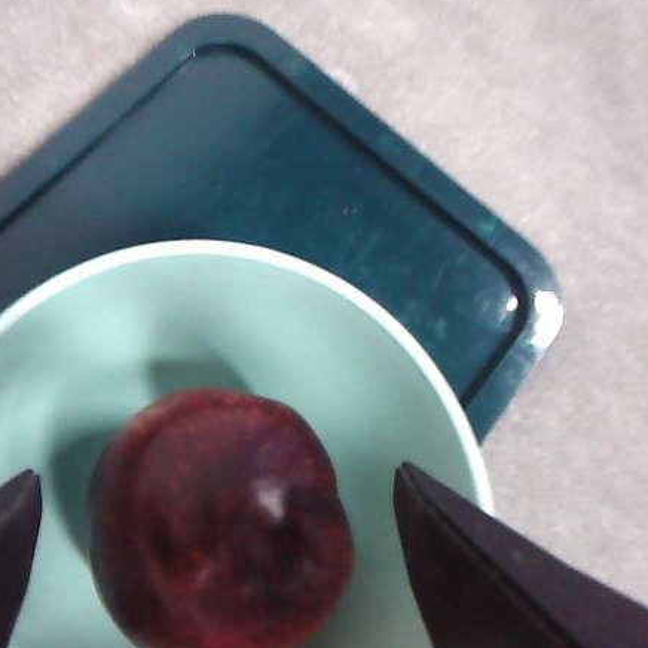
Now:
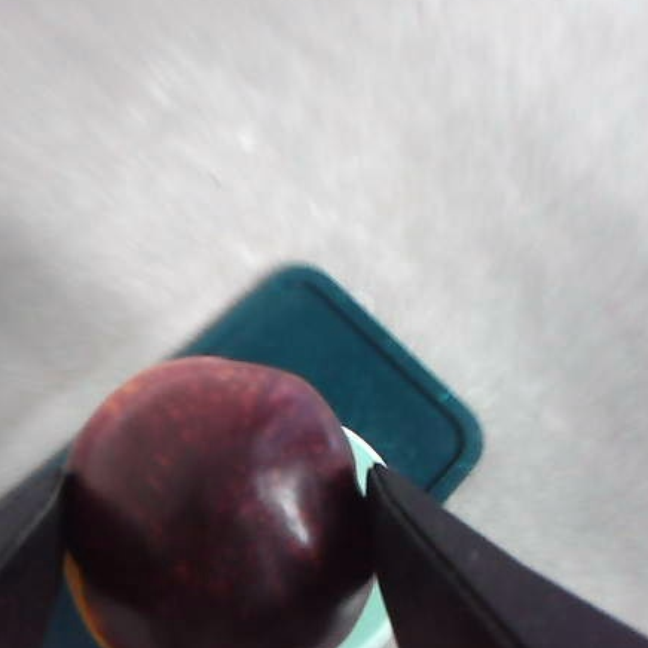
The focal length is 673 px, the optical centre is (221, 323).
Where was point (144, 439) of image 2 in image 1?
moved
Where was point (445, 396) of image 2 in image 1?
[487, 226]
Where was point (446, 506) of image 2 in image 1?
[503, 414]
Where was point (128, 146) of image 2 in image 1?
out of view
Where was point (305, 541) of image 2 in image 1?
moved
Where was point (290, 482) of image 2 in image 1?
moved
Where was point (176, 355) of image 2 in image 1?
[6, 184]
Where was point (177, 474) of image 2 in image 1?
moved
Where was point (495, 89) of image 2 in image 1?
out of view
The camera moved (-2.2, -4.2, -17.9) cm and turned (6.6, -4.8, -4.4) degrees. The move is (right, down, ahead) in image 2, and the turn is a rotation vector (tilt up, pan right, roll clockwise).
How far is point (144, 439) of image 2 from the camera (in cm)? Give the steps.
In image 1: it moved, so can't triangulate
Depth by eye ≈ 11.0 cm
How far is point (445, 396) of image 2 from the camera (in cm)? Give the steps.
In image 1: (487, 226)
Lens distortion: small
Without the rotation = (487, 226) rotated by (-6.6, 4.8, 4.4) degrees = (556, 325)
Parallax in x = 556 - 445 = 111 px
Pixels from centre = 556 - 221 = 335 px
Depth = (focal length * move right - pixels from centre * move ahead) / parallax = (673 * (-2.2) - 335 * (-17.9)) / 111 = (-1480.6 - (-5996.5)) / 111 = 4515.9 / 111 = 40.7 cm
